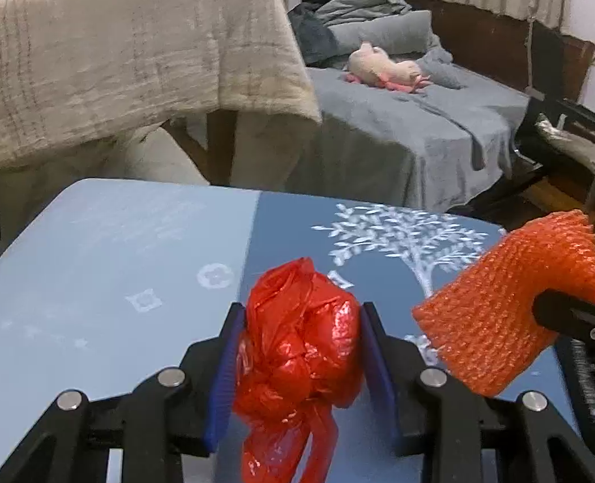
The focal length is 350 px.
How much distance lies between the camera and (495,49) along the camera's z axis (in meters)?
2.073

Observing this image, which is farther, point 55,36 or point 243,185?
point 243,185

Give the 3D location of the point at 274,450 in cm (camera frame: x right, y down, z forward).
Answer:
(-0.8, 7.2, 10.4)

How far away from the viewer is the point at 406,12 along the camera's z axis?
4.495ft

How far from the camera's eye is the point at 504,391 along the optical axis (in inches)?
8.73

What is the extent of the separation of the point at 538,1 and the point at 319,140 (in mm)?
2330

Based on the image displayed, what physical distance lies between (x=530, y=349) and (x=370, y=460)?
118 millimetres

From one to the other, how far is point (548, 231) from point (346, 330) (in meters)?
0.131

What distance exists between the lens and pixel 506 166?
1.228m

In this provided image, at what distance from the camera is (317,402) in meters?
0.109

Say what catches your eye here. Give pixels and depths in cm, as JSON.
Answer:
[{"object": "black chair", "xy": [577, 140], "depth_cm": 103.7}, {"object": "blue table", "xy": [85, 287], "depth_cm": 27.1}, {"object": "beige blanket", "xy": [119, 56], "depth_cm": 42.1}, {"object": "crumpled red plastic bag", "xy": [296, 367], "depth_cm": 10.0}]

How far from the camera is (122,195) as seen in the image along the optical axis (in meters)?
0.390

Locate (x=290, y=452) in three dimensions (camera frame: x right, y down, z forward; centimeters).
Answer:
(-0.3, 7.2, 10.3)

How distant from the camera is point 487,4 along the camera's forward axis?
195.7 cm

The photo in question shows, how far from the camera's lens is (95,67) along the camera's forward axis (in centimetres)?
40.7

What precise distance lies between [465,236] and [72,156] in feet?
6.089

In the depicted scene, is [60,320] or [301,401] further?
[60,320]

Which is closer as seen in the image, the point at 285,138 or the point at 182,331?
the point at 182,331
